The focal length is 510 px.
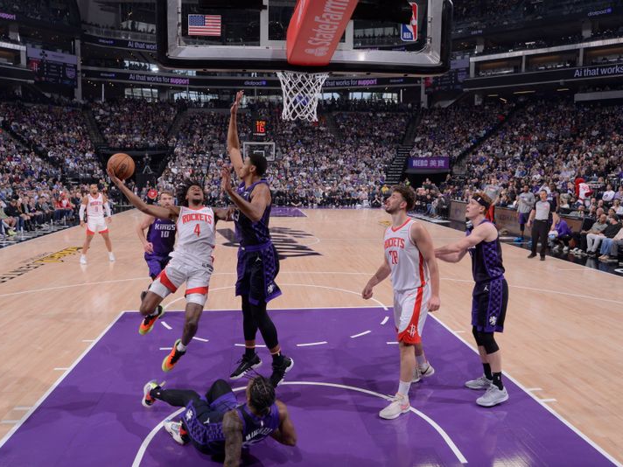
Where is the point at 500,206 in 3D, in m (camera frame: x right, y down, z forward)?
(6.68, -0.95, 18.21)

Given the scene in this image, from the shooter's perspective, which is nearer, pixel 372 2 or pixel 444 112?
pixel 372 2

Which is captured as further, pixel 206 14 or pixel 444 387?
pixel 206 14

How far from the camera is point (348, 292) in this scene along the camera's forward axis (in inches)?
343

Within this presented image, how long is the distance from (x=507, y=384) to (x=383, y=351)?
1.36 meters

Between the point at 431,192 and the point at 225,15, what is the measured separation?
18182 millimetres

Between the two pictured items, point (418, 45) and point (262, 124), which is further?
point (262, 124)

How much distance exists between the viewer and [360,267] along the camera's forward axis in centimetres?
1112

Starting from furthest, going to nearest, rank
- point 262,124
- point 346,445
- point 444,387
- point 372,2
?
point 262,124, point 372,2, point 444,387, point 346,445

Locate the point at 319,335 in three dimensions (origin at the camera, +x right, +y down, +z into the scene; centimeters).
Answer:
(10, 126, 632)

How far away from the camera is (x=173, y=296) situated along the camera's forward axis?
323 inches

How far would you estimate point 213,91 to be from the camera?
42.8 metres

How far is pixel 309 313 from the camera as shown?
24.1 feet

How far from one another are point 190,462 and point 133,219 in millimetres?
18505

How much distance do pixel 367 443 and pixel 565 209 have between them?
14234 mm

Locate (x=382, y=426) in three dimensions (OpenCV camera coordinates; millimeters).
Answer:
(566, 1533, 4059)

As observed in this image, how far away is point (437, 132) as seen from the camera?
113ft

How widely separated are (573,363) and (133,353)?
4.76m

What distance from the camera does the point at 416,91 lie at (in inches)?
1620

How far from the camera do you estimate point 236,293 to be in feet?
15.8

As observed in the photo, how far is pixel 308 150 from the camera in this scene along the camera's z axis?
34.5m

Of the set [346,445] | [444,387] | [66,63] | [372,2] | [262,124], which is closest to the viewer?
[346,445]

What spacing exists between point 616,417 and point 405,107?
36.0 meters
